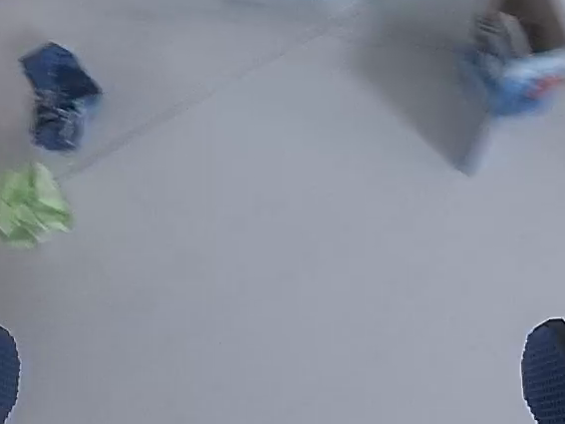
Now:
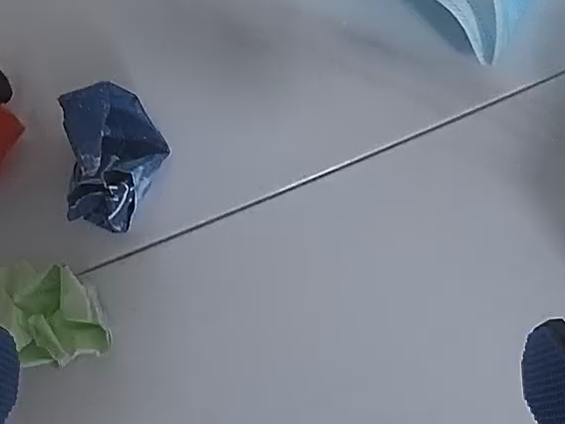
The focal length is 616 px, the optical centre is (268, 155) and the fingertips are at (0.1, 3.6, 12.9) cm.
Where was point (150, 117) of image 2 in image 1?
[83, 69]
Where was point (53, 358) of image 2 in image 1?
[33, 237]
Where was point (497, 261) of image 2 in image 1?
[343, 124]
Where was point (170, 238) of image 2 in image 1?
[110, 149]
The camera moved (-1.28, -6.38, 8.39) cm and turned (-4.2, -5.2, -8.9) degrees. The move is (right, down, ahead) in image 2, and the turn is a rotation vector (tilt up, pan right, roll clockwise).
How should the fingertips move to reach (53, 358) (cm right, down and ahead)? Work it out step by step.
In image 1: (33, 237)
Lens distortion: large, but it has little effect on this depth
With the camera's turn undone = (33, 237) rotated by (4.2, 5.2, 8.9) degrees = (90, 158)
Disparity in y = 158 - 358 = -200 px
Pixels from centre = 158 - 155 = 3 px
Depth = (focal length * move down - pixels from centre * move ahead) / disparity = (616 * (-6.38) - 3 * 8.39) / (-200) = (-3930.08 - 25.17) / (-200) = -3955.25 / (-200) = 19.8 cm
Right of the camera ~ -7.5 cm
Down from the camera ~ 7.1 cm
Offset = (right, down, depth) - fingertips = (-7.5, 7.1, 19.8) - (0.1, 3.6, 12.9) = (-7.6, 3.5, 6.9) cm
Between the fingers? no
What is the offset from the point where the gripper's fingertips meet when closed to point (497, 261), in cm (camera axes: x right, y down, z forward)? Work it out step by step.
In image 1: (343, 124)
Lens distortion: large, but it has little effect on this depth
With the camera's turn undone = (343, 124) rotated by (4.2, 5.2, 8.9) degrees = (408, 94)
Disparity in y = 94 - 261 = -167 px
Pixels from centre = 94 - 155 = -61 px
Depth = (focal length * move down - pixels from centre * move ahead) / disparity = (616 * (-6.38) - (-61) * 8.39) / (-167) = (-3930.08 - (-511.79)) / (-167) = -3418.29 / (-167) = 20.5 cm
Right of the camera ~ 8.1 cm
Down from the camera ~ 3.8 cm
Offset = (right, down, depth) - fingertips = (8.1, 3.8, 20.5) - (0.1, 3.6, 12.9) = (8.0, 0.2, 7.6) cm
Between the fingers? no
